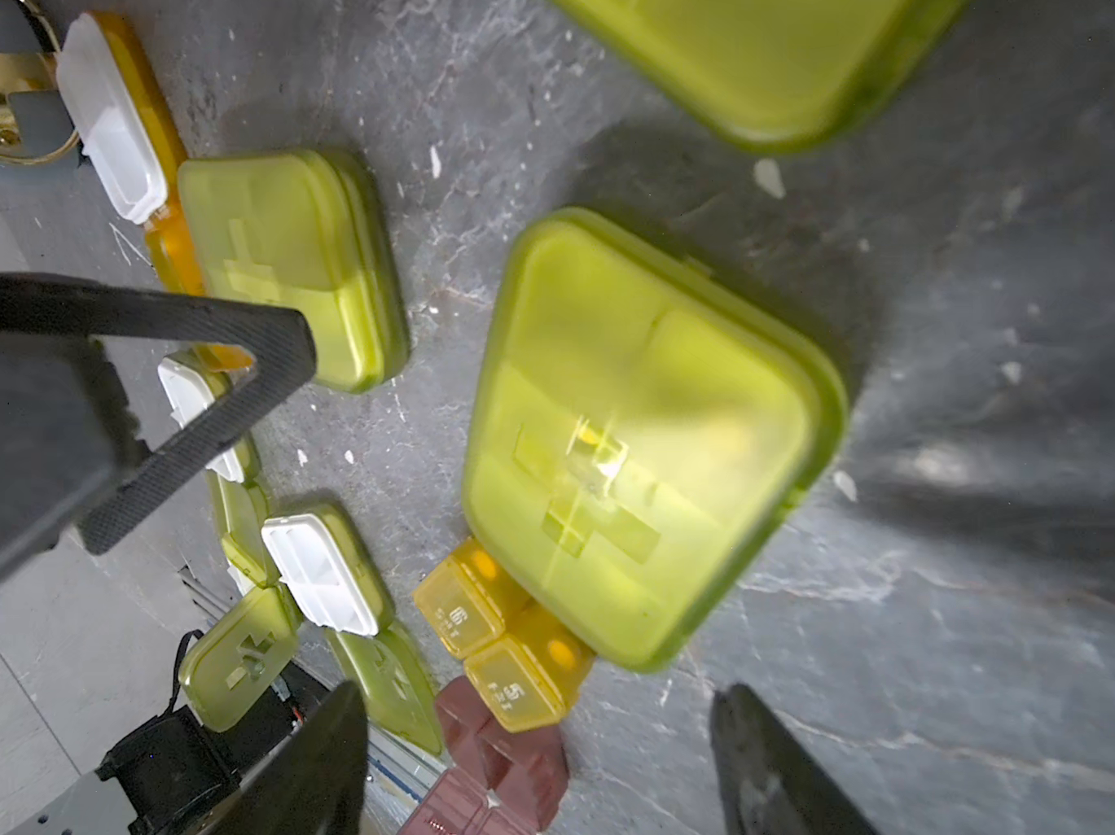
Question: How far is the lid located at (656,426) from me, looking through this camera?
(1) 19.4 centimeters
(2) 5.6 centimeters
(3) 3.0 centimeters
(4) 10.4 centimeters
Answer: (4) 10.4 centimeters

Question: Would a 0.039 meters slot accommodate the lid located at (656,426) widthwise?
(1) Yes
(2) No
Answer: (2) No

